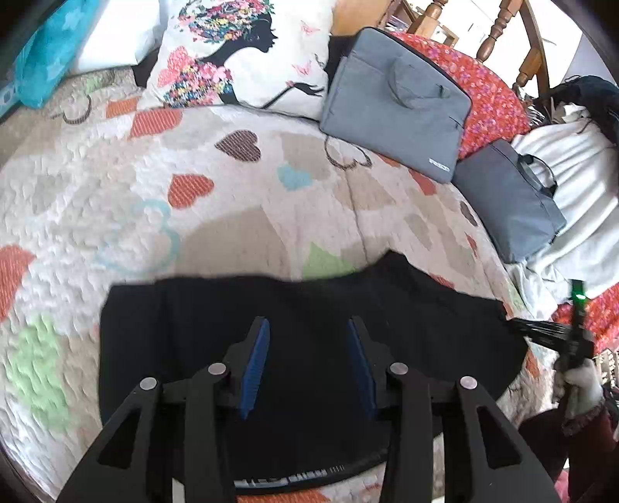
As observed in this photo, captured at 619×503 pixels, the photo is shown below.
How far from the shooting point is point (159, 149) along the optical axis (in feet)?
0.85

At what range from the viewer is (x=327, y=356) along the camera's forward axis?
0.16 metres

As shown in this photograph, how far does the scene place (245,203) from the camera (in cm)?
26.7

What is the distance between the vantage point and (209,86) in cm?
30.5

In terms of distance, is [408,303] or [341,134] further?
[341,134]

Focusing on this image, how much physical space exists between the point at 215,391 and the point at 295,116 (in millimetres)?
484

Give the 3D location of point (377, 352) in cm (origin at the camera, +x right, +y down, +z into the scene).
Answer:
(2.7, 3.7, 8.7)

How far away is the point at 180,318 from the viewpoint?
0.14 metres

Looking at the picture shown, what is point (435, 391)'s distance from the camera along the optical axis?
6.6cm

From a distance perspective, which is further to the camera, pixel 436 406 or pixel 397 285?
pixel 397 285

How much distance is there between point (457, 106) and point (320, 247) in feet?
1.80

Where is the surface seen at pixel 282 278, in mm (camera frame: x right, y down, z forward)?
(-25, 17, 228)

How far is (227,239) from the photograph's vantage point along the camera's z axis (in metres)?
0.23

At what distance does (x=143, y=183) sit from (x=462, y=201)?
0.70 m

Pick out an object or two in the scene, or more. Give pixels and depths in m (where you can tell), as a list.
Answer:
- black pants (310, 310)
- printed pillow (240, 58)
- red floral cushion (491, 97)
- heart-patterned quilt (232, 194): 0.268 m
- teal cloth (43, 58)

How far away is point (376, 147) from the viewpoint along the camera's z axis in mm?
454

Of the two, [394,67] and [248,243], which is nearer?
[248,243]

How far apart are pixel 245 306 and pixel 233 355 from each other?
80 mm
